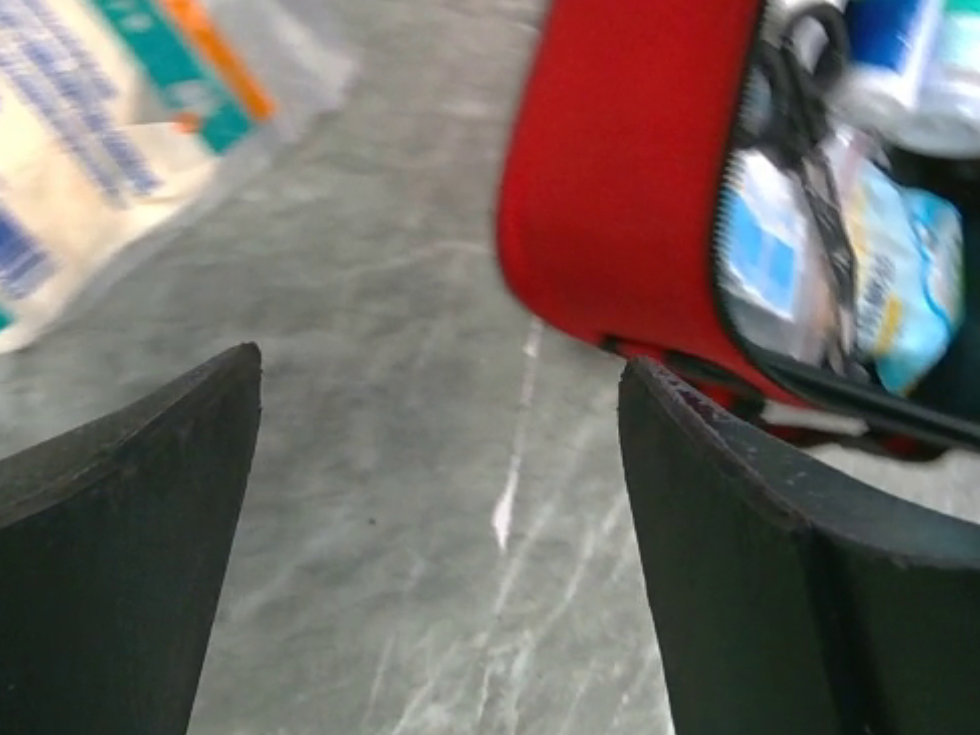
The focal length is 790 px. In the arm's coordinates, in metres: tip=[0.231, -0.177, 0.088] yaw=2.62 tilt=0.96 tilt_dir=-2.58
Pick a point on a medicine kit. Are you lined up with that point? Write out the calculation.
Medicine kit: pixel (808, 173)
Going straight down, the gripper lands at: (291, 320)
Gap right in the picture ≈ 0.171 m
Gap up in the picture ≈ 0.045 m
Picture right, in the arm's axes = (cos(yaw), sin(yaw)) = (cos(2.62), sin(2.62)) = (-0.867, 0.498)
Picture up, in the arm's axes = (-sin(yaw), cos(yaw)) = (-0.498, -0.867)
Move = gap right × picture right + gap up × picture up = 0.171 × (-0.867, 0.498) + 0.045 × (-0.498, -0.867) = (-0.171, 0.046) m
Target = tip + move = (0.231, -0.177) + (-0.171, 0.046) = (0.060, -0.131) m
Distance to move = √((-0.171)² + 0.046²) = 0.177 m
Lined up (within 0.02 m)? 0.177 ≥ 0.02, so no
